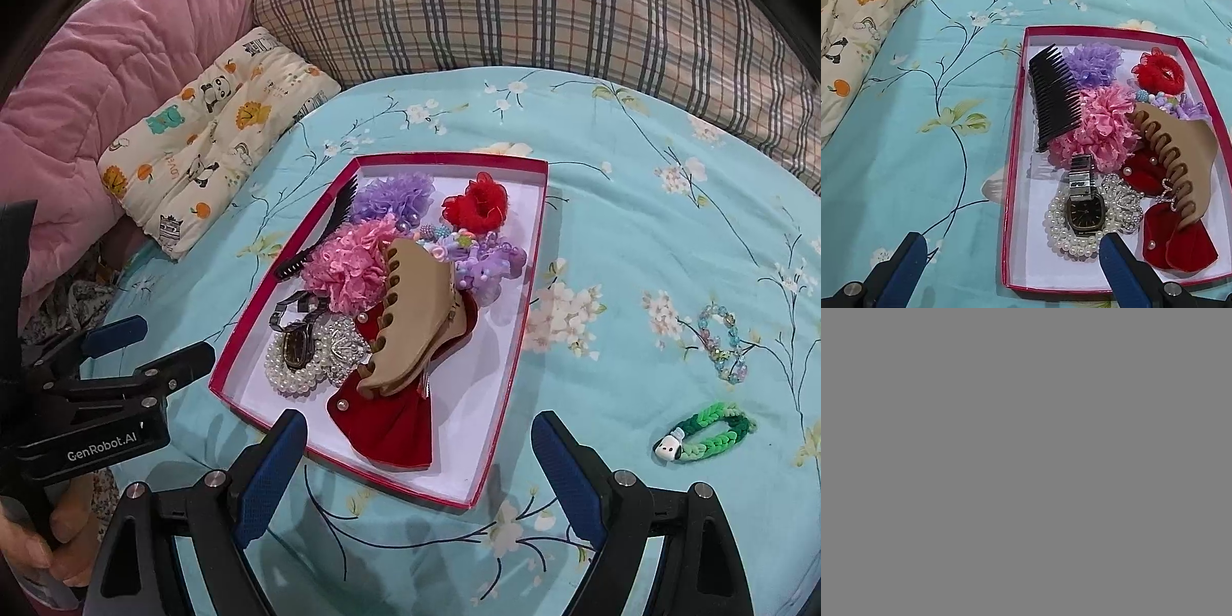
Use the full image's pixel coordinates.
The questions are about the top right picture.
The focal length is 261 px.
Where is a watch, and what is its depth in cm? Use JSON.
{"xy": [1083, 209], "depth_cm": 18.9}
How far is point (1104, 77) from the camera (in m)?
0.228
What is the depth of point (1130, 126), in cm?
21.0
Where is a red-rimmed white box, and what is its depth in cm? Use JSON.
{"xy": [1014, 159], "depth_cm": 20.6}
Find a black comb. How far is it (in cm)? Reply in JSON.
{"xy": [1054, 97], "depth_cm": 23.0}
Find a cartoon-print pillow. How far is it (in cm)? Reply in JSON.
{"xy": [823, 38], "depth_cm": 25.8}
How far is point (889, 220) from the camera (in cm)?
21.5
